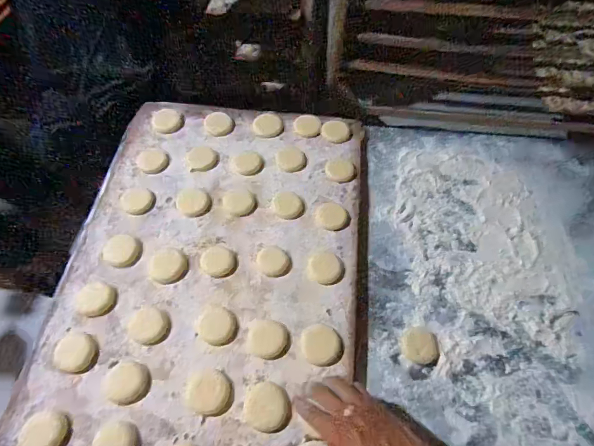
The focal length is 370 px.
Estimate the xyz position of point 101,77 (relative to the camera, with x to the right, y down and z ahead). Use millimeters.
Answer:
(-367, -274, 695)

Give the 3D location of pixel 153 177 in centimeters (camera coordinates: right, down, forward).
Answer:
(-24.1, -7.7, 62.4)

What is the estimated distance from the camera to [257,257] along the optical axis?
56.1cm

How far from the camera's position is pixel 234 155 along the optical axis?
653mm

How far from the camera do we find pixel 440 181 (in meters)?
0.653

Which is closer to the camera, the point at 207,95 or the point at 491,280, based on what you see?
the point at 491,280

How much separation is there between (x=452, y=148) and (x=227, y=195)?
0.431 m

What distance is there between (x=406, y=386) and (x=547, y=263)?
0.308 metres

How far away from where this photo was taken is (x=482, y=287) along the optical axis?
1.817 ft

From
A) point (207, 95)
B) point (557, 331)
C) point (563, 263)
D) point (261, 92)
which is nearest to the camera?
point (557, 331)

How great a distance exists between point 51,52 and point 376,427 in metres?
0.730

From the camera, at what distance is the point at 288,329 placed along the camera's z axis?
0.508 metres

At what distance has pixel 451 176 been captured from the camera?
2.172 ft

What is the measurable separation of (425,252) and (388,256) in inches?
2.40

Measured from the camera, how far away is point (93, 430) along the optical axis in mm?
446

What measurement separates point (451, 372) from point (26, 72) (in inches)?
30.59

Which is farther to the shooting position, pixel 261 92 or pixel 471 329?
pixel 261 92

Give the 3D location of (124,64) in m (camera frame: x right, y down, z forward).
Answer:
(-0.339, -0.312, 0.728)

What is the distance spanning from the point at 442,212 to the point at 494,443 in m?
0.334

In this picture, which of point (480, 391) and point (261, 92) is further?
point (261, 92)

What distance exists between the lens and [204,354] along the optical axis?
0.489 meters

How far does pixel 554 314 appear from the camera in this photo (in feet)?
1.748

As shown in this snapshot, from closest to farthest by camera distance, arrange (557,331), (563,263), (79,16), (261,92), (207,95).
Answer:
1. (557,331)
2. (563,263)
3. (79,16)
4. (207,95)
5. (261,92)
